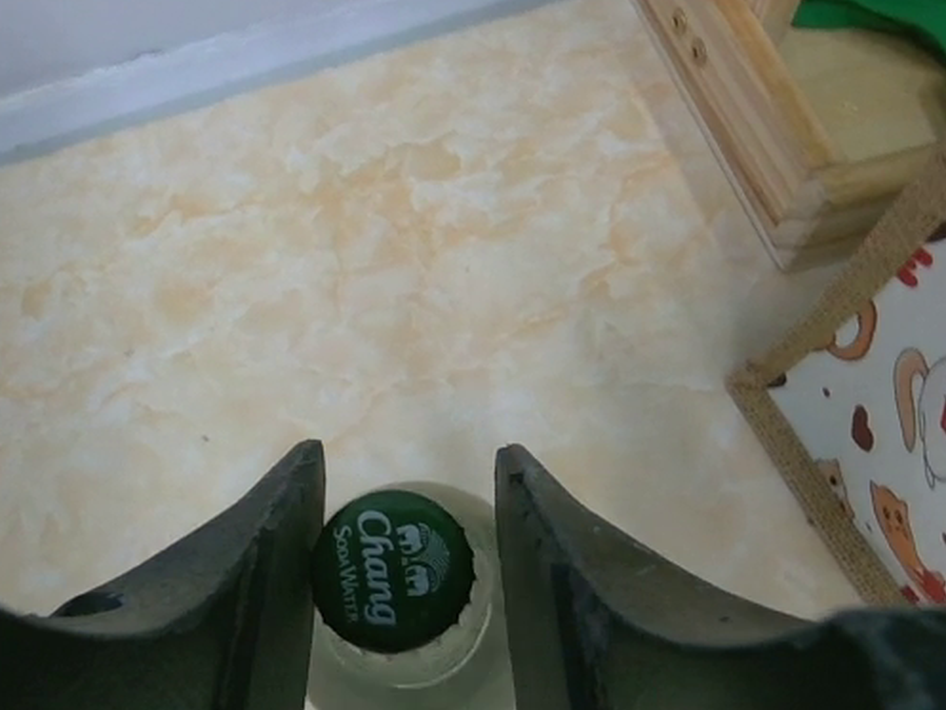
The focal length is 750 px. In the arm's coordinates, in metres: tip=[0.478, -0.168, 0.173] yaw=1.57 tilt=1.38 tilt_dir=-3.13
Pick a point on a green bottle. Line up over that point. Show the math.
Green bottle: pixel (408, 670)
Going straight down, the gripper lands at: (457, 609)
Offset right in the image ≈ -0.001 m
Offset up in the image ≈ -0.040 m
Image right, in the arm's axes = (cos(yaw), sin(yaw)) = (cos(1.57), sin(1.57)) = (0.001, 1.000)
Image up, in the arm's axes = (-sin(yaw), cos(yaw)) = (-1.000, 0.001)
Move = offset right * image right + offset up * image up = -0.001 * (0.001, 1.000) + (-0.040) * (-1.000, 0.001) = (0.040, -0.001) m
Target = tip + move = (0.478, -0.168) + (0.040, -0.001) = (0.518, -0.169) m
Distance to move = sqrt(0.040^2 + (-0.001)^2) = 0.040 m
Lined up before the move (within 0.02 m)? 0.040 >= 0.02, so no
